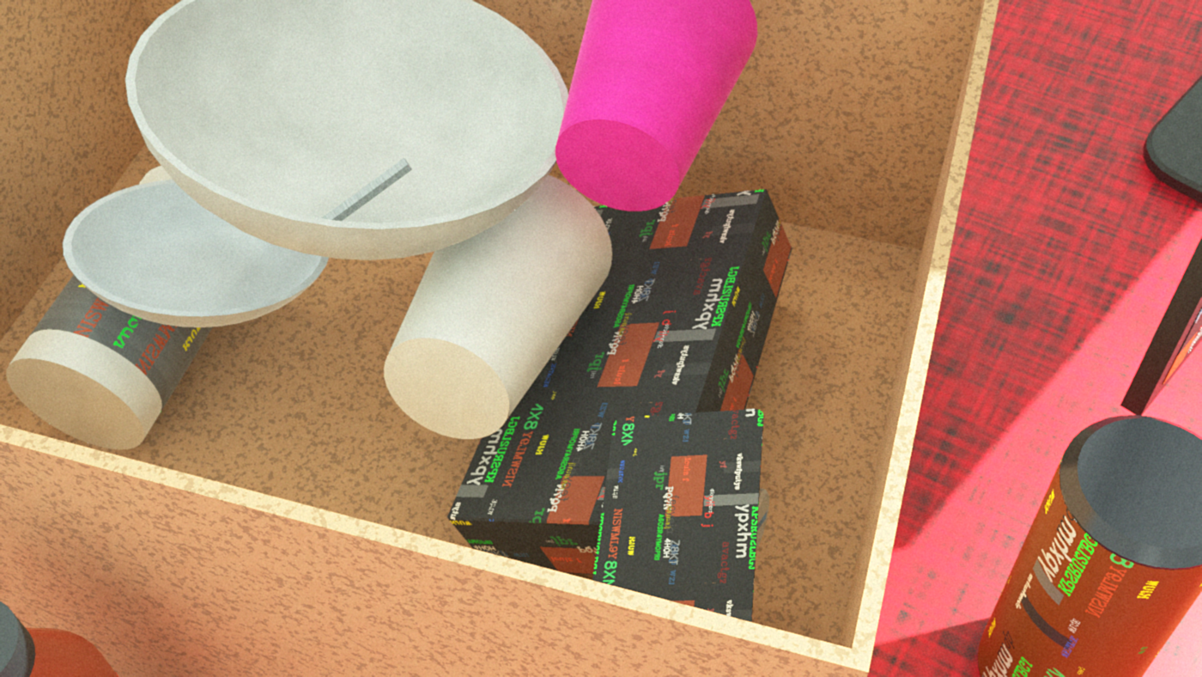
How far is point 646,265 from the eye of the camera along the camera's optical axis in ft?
1.82

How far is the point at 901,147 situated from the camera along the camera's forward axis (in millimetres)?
580

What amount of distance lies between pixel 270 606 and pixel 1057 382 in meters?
0.35

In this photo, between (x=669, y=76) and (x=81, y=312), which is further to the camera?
(x=81, y=312)

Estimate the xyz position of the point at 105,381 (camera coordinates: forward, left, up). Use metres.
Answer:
(0.524, 0.195, -0.017)

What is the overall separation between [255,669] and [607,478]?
13.5 centimetres

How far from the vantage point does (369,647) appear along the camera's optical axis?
404mm

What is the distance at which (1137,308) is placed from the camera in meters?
0.60

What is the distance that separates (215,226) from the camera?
57.0 cm

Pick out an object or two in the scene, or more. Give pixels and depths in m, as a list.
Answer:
- card (683, 509): 0.445 m
- cup (649, 94): 0.457 m

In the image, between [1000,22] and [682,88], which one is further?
[1000,22]

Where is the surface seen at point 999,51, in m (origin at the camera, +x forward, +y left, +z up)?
(0.715, -0.213, 0.154)

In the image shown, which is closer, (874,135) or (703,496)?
(703,496)

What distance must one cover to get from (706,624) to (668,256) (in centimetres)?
24.9

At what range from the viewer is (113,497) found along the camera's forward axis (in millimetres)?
375

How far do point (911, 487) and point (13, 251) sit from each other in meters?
0.41

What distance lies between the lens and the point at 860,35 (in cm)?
54.2

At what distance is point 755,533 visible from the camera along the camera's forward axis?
431mm
